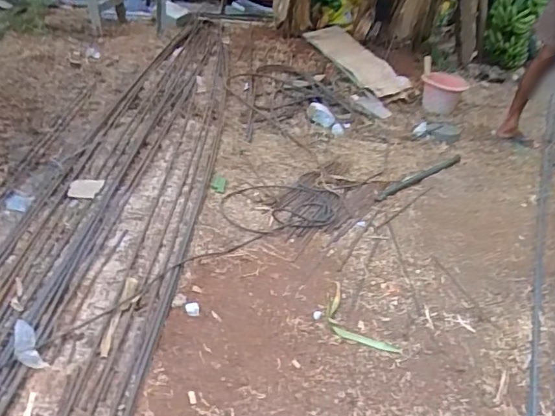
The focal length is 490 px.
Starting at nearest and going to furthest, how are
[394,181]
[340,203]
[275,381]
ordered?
1. [275,381]
2. [340,203]
3. [394,181]

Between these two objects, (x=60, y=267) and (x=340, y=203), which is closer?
(x=60, y=267)

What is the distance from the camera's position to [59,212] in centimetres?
156.3

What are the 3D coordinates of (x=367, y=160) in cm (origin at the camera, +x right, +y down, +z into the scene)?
(36.3, -19.3, 196.7)

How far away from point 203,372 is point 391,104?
170.3 cm

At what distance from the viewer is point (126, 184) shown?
171.3 centimetres

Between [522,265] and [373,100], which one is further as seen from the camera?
[373,100]

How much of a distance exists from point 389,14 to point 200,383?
2.079 metres

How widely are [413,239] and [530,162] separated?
0.900m

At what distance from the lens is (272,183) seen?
179.0 cm

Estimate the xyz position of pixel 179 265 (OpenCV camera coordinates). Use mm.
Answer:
(-271, 160, 1354)

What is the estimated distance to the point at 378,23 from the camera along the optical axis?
2499 mm

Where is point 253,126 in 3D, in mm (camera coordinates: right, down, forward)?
(-109, -366, 2192)

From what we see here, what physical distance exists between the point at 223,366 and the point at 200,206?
2.109 ft

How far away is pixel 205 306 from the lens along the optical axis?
127.0 cm

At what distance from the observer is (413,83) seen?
8.142ft

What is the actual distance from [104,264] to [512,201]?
57.29 inches

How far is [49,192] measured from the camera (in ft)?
5.503

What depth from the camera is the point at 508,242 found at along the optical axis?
1.588 metres

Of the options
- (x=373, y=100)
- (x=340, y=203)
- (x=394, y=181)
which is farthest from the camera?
(x=373, y=100)

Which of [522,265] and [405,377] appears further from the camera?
[522,265]

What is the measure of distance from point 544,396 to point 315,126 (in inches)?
55.71

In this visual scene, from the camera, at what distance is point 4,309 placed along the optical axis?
1209mm
